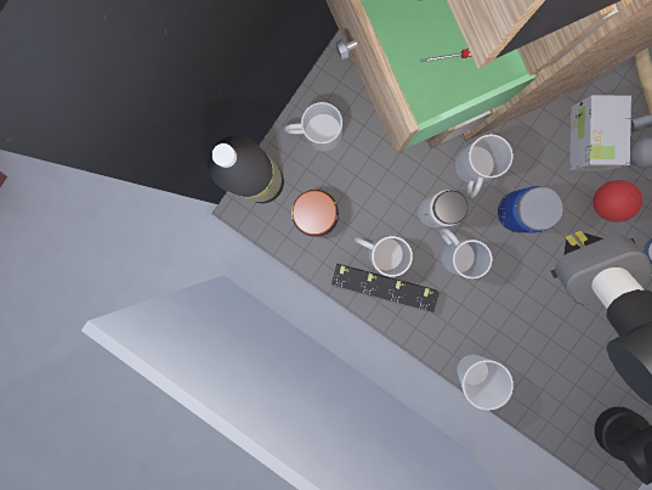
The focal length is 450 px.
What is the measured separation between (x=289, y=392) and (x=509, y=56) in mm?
777

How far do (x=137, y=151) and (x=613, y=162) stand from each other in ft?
2.70

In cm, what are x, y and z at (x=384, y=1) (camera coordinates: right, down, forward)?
(9.4, -39.3, 72.9)

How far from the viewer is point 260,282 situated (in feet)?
5.14

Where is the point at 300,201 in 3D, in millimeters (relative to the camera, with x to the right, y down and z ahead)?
(-45, -77, 793)

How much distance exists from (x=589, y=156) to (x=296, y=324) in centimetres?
103.3

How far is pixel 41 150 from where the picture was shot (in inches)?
19.85

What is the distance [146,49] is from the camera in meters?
0.56

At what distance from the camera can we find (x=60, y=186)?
1.58m

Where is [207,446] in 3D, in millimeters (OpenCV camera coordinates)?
(-416, 704, 1585)

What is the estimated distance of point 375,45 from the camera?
0.58m

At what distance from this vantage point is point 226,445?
1583mm

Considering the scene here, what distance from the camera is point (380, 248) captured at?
0.91 meters

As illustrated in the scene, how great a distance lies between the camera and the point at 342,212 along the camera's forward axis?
36.15 inches

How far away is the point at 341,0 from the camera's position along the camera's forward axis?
24.61 inches

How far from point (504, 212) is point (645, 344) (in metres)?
0.46

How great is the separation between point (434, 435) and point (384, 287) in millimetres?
792

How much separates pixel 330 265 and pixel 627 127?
1.970 ft
